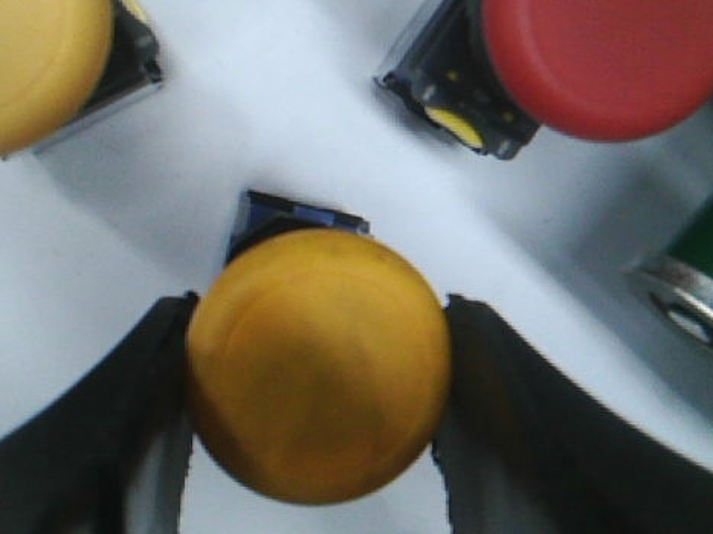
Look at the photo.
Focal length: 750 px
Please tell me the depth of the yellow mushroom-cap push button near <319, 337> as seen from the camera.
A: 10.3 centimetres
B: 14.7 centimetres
A
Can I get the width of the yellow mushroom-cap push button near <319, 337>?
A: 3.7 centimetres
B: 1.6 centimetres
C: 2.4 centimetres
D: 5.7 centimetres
A
